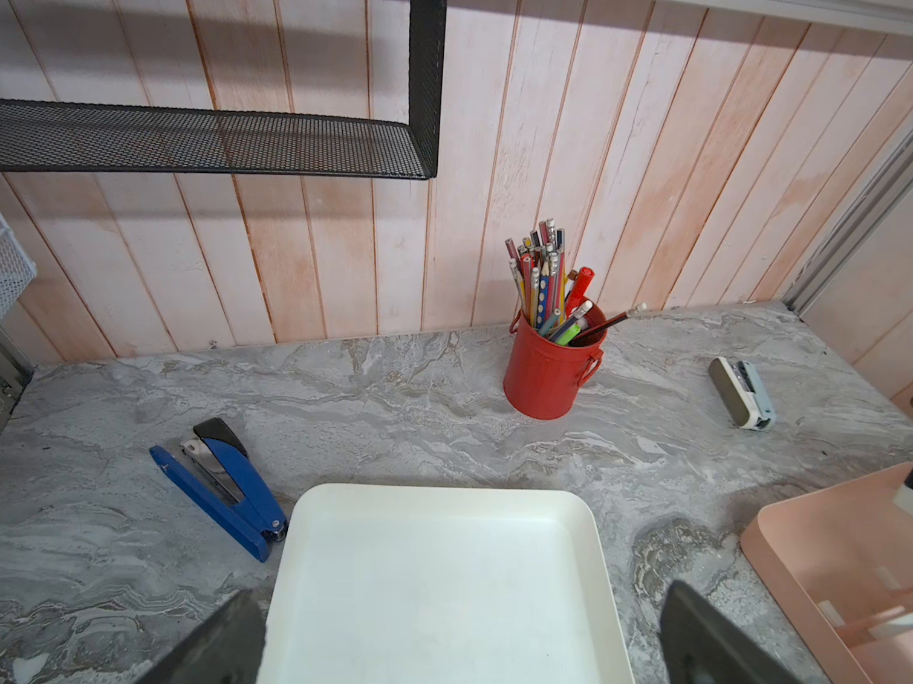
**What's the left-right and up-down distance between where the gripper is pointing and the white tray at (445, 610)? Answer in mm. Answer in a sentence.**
Before approaching the white tray at (445, 610), the arm must first move 13 millimetres left and 232 millimetres down.

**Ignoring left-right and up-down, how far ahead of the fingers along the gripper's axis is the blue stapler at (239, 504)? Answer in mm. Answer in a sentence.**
Depth-wise, along the approach, the blue stapler at (239, 504) lies in front of the fingers by 206 millimetres.

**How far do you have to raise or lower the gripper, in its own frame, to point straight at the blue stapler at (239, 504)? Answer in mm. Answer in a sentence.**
The up/down move of the end effector in its own frame that lines it up with the blue stapler at (239, 504) is 170 millimetres down.

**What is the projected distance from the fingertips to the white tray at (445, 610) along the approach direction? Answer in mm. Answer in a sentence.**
The axial distance from the jaws to the white tray at (445, 610) is 156 millimetres.

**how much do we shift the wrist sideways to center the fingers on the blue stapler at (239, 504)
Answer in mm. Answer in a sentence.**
I need to move sideways to line up with the blue stapler at (239, 504), and the move is 194 millimetres left.

